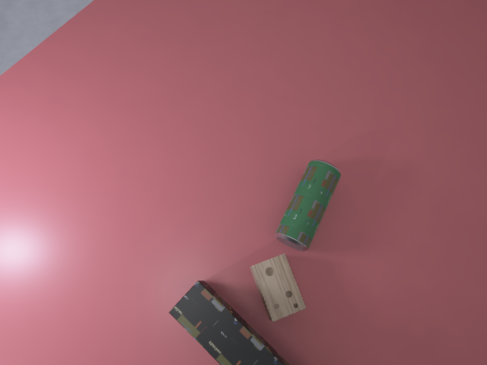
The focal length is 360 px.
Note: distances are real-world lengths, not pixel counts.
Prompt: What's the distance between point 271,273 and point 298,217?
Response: 8.8 cm

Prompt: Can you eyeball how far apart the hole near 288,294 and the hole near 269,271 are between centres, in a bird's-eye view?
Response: 4.0 cm

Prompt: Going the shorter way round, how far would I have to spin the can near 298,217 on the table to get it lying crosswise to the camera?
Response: 63 deg

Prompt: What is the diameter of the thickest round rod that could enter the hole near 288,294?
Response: 0.9 cm

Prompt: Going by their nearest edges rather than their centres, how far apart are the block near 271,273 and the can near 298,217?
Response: 1.7 cm

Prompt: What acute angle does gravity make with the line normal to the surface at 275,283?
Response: 0 deg

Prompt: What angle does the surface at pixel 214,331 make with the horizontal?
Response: 0 deg

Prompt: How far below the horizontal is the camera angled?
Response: 74 deg

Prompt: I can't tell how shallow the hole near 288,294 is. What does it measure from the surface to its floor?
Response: 1.0 cm

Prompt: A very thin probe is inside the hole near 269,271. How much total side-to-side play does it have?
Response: 1.2 cm

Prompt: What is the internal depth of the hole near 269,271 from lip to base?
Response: 0.6 cm

